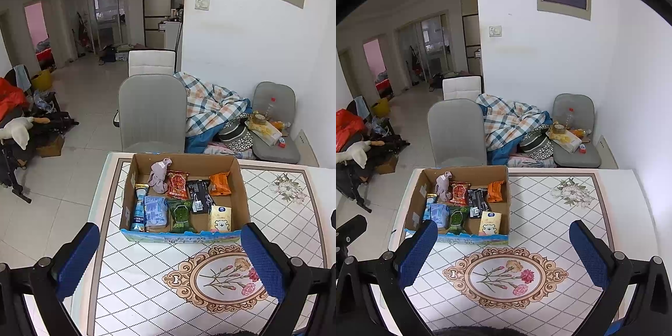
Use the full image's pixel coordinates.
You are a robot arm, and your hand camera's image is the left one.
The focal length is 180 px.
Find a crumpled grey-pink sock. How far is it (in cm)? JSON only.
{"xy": [159, 176], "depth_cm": 55.3}
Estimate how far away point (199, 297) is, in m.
0.40
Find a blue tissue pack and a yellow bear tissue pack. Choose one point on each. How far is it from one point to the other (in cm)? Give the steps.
Blue tissue pack: at (156, 211), depth ≈ 50.1 cm
Yellow bear tissue pack: at (219, 219), depth ≈ 47.8 cm
Gap across the image ≈ 18.0 cm
Depth gap = 50.1 − 47.8 = 2.3 cm
Total distance = √(gap across the image² + depth gap²) = √(18.0² + 2.3²) = 18.1 cm
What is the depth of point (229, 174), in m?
0.59
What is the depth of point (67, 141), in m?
1.73
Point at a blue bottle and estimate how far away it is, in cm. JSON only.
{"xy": [138, 211], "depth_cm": 51.2}
